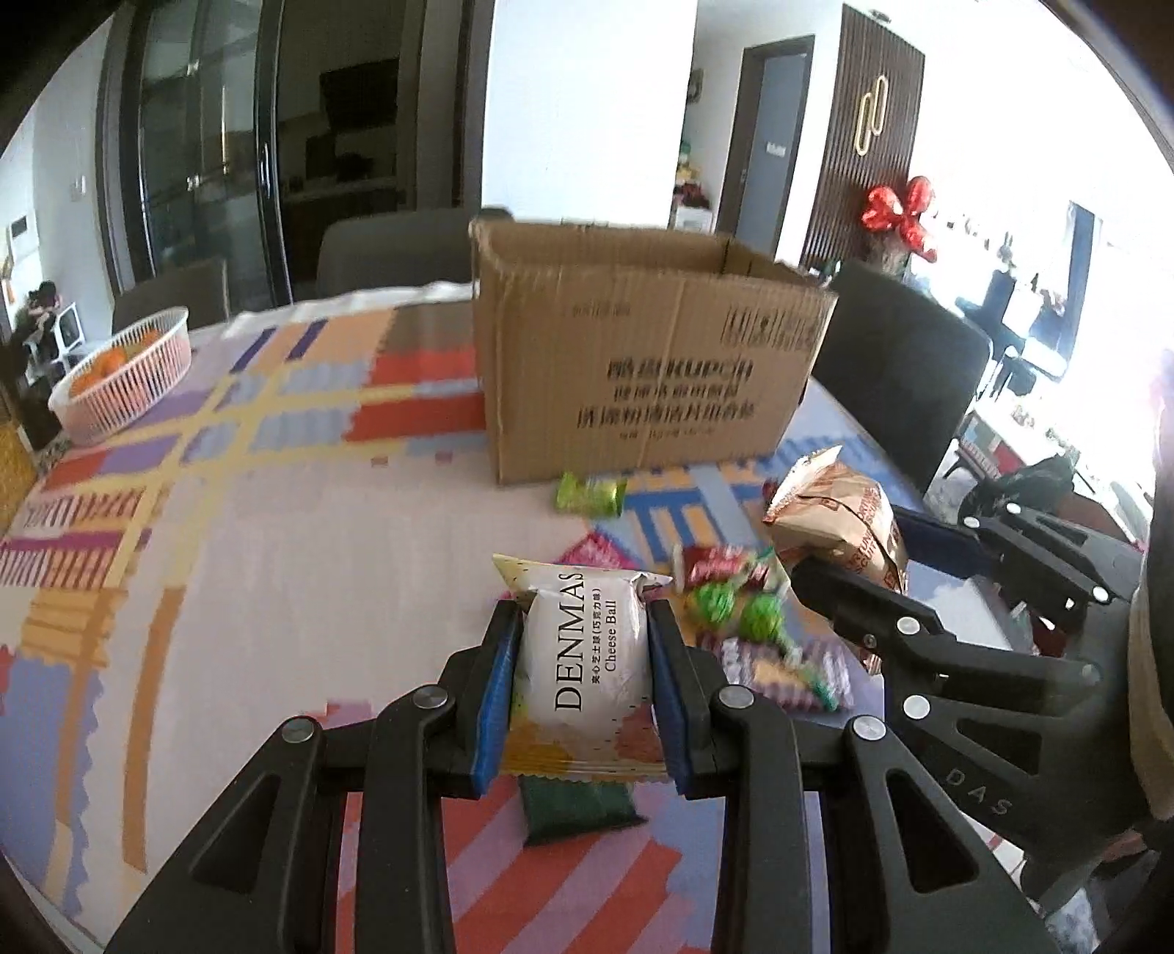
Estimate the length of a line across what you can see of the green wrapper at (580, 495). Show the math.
Real size ≈ 4.5 cm
Edges: (555, 494), (625, 499)
Size in pixels = √((625 - 555)² + (499 - 494)²) = 70 px
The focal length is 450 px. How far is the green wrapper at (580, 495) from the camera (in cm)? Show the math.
Distance = focal length × real size / size in pixels = 450 × 4.5 / 70 = 28.9 cm
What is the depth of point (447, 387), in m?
0.39
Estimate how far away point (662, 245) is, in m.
0.34
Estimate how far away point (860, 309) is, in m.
0.68
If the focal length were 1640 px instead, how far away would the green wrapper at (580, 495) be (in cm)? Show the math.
Distance = focal length × real size / size in pixels = 1640 × 4.5 / 70 = 105.4 cm
